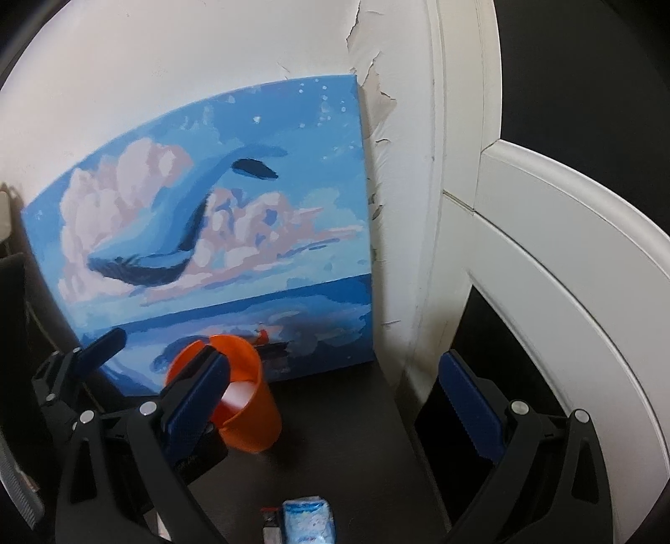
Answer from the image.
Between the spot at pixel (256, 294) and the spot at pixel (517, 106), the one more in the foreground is the spot at pixel (517, 106).
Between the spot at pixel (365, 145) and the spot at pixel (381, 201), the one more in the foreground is the spot at pixel (365, 145).
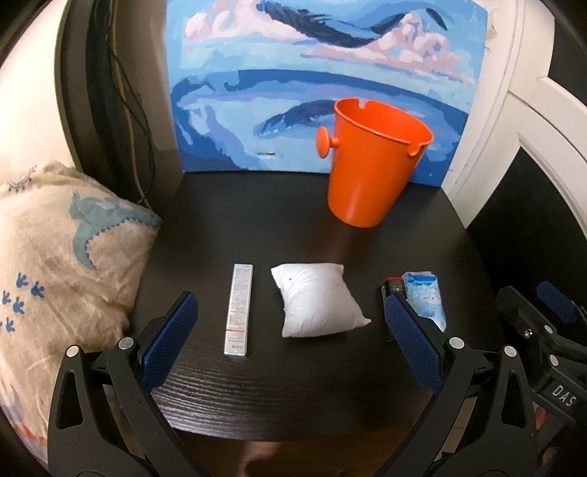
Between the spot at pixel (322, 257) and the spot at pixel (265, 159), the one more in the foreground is the spot at pixel (322, 257).
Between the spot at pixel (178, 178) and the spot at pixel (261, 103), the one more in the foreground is the spot at pixel (261, 103).
